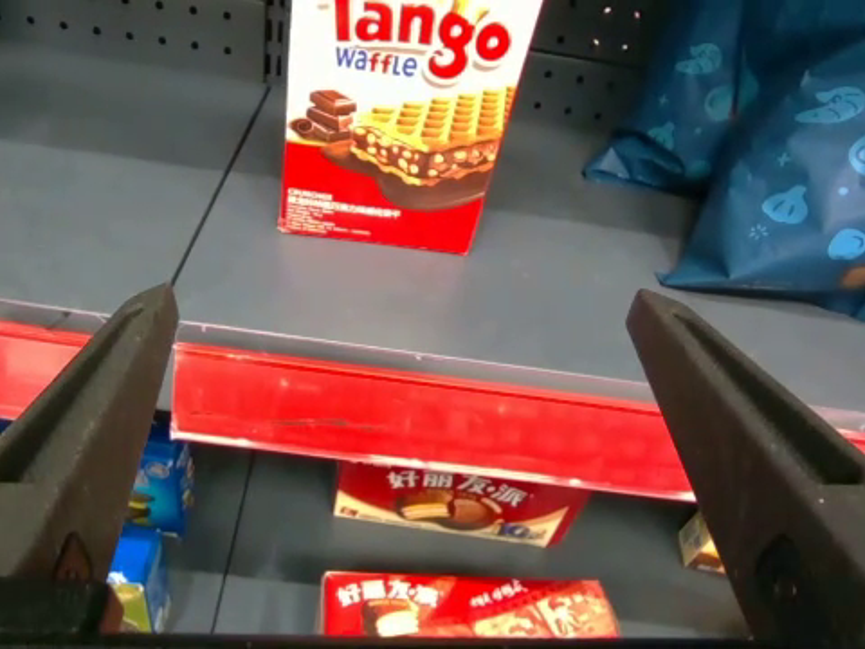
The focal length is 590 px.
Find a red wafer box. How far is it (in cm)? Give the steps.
Location: (381, 604)
Endpoints: (321, 603), (610, 608)
Size in the image = √((610 − 321)² + (608 − 603)²) = 289 px
Real size ≈ 25.9 cm
Depth = focal length × real size ÷ size in the image = 590 × 25.9 ÷ 289 = 52.9 cm
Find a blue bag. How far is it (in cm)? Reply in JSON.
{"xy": [819, 233], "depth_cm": 29.3}
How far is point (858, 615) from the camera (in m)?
0.07
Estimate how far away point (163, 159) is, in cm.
35.5
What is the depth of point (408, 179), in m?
0.30
